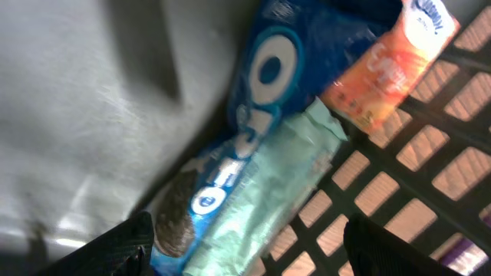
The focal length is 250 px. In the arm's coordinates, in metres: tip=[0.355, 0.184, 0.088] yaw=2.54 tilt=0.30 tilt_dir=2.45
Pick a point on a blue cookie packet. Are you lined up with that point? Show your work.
Blue cookie packet: pixel (264, 77)
Going straight down, the gripper lands at: (231, 189)
Offset right in the picture ≈ 0.020 m
Offset up in the picture ≈ 0.047 m
Picture right, in the arm's axes = (cos(yaw), sin(yaw)) = (cos(2.54), sin(2.54)) = (-0.824, 0.566)
Picture up, in the arm's axes = (-sin(yaw), cos(yaw)) = (-0.566, -0.824)
Move = offset right × picture right + offset up × picture up = 0.020 × (-0.824, 0.566) + 0.047 × (-0.566, -0.824) = (-0.043, -0.027) m
Target = tip + move = (0.355, 0.184) + (-0.043, -0.027) = (0.312, 0.157) m
Distance to move = √((-0.043)² + (-0.027)²) = 0.051 m
Lined up (within 0.02 m)? 0.051 ≥ 0.02, so no
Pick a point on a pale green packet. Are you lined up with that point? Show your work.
Pale green packet: pixel (268, 191)
Going straight down, the gripper lands at: (231, 189)
Offset right in the picture ≈ 0.019 m
Offset up in the picture ≈ -0.006 m
Picture right, in the arm's axes = (cos(yaw), sin(yaw)) = (cos(2.54), sin(2.54)) = (-0.824, 0.566)
Picture up, in the arm's axes = (-sin(yaw), cos(yaw)) = (-0.566, -0.824)
Move = offset right × picture right + offset up × picture up = 0.019 × (-0.824, 0.566) + (-0.006) × (-0.566, -0.824) = (-0.012, 0.016) m
Target = tip + move = (0.355, 0.184) + (-0.012, 0.016) = (0.343, 0.200) m
Distance to move = √((-0.012)² + 0.016²) = 0.02000 m
Lined up (within 0.02 m)? 0.02000 ≥ 0.02, so no
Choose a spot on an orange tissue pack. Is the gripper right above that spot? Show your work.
Orange tissue pack: pixel (383, 65)
Going straight down, the gripper lands at: (231, 189)
Offset right in the picture ≈ 0.085 m
Offset up in the picture ≈ 0.049 m
Picture right, in the arm's axes = (cos(yaw), sin(yaw)) = (cos(2.54), sin(2.54)) = (-0.824, 0.566)
Picture up, in the arm's axes = (-sin(yaw), cos(yaw)) = (-0.566, -0.824)
Move = offset right × picture right + offset up × picture up = 0.085 × (-0.824, 0.566) + 0.049 × (-0.566, -0.824) = (-0.098, 0.008) m
Target = tip + move = (0.355, 0.184) + (-0.098, 0.008) = (0.257, 0.192) m
Distance to move = √((-0.098)² + 0.008²) = 0.098 m
Lined up (within 0.02 m)? 0.098 ≥ 0.02, so no
